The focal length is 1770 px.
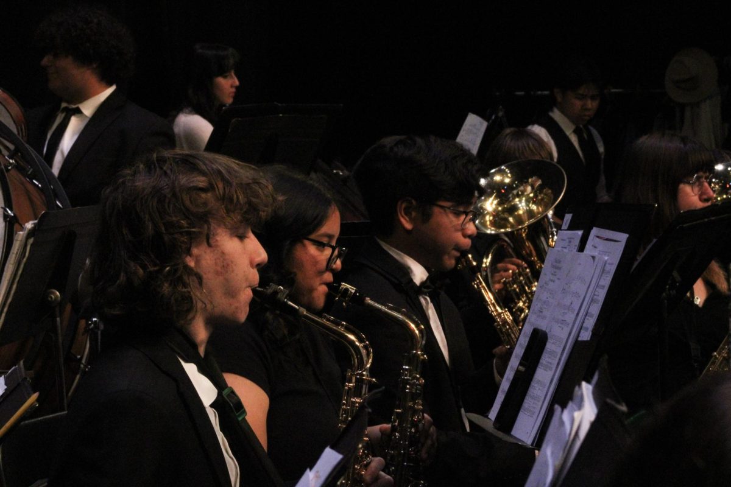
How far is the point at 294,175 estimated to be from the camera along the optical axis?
4309 mm

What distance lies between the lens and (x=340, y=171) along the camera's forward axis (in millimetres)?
7457

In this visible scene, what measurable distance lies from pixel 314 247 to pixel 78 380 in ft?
5.95

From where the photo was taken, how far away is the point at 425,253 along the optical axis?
523cm

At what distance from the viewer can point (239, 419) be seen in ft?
10.7

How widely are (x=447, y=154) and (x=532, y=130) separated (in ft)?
13.1

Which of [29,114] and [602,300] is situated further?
[29,114]

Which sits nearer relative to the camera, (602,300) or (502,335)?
(602,300)

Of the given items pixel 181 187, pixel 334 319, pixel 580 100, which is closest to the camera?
pixel 181 187

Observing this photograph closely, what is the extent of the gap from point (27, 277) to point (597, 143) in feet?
19.8

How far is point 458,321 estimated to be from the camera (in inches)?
215

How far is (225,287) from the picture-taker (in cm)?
323

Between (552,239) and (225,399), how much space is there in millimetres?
3408

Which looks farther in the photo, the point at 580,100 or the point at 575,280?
the point at 580,100

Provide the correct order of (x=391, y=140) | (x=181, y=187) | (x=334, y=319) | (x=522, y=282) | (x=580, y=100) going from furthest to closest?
(x=580, y=100), (x=522, y=282), (x=391, y=140), (x=334, y=319), (x=181, y=187)

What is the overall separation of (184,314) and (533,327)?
94 cm

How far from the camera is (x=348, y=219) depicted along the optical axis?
634cm

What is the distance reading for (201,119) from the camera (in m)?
8.56

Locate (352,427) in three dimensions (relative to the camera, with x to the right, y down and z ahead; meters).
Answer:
(-0.02, 0.24, 2.28)

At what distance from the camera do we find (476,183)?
17.4ft

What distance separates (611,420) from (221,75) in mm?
6845

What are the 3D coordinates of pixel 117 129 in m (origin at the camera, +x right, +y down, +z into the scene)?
(-1.00, -0.46, 7.11)

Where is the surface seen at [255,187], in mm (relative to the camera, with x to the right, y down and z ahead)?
(-208, -106, 3334)
